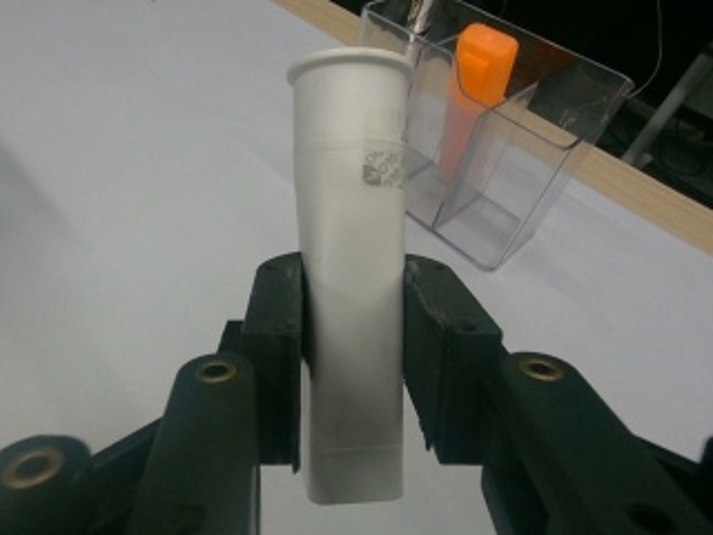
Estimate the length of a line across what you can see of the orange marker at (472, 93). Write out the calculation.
Real span ≈ 7.4 cm
Edges: (447, 179), (492, 29)
Span in pixels = √((492 - 447)² + (179 - 29)²) = 157 px
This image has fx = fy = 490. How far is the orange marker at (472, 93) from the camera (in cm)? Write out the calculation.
Depth = focal length · real span / span in pixels = 490 · 7.4 / 157 = 23.1 cm
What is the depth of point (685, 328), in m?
0.266
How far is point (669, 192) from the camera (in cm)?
39.1
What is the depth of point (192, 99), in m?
0.357
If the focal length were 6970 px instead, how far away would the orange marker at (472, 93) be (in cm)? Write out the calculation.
Depth = focal length · real span / span in pixels = 6970 · 7.4 / 157 = 328.5 cm
